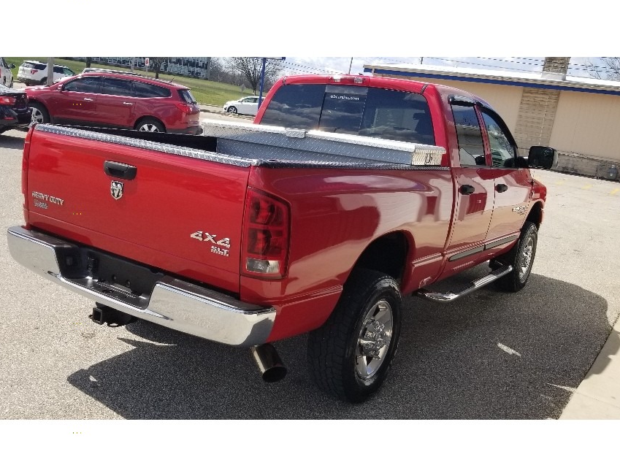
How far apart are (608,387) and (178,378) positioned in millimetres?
3011

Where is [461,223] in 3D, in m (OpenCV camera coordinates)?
(1.14, -0.07, 4.60)

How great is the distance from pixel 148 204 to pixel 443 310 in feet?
11.0

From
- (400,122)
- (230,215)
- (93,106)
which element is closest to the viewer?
(230,215)

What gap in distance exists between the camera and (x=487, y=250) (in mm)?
5323

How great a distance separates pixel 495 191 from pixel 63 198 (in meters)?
3.45

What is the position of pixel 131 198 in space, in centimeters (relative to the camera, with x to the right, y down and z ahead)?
(-93, -17, 315)

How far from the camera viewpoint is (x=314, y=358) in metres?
3.50

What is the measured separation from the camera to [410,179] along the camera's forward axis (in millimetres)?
3786

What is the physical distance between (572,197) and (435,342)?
46.0ft

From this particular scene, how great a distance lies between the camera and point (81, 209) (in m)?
3.42

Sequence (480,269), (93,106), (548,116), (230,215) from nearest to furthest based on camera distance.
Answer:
(230,215) → (480,269) → (93,106) → (548,116)

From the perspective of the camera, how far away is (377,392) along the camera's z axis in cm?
384

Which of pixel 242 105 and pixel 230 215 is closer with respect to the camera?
pixel 230 215

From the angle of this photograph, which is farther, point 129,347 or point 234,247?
point 129,347

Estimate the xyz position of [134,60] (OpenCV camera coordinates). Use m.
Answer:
(-1.99, -1.94, 6.88)

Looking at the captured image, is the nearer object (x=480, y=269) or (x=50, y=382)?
(x=50, y=382)

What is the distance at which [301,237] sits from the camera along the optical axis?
2.90 metres

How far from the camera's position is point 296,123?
16.7ft

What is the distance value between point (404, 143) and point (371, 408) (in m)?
1.85

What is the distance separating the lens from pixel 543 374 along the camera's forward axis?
445cm

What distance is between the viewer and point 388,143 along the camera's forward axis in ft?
14.2

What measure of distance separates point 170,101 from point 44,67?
20951 millimetres
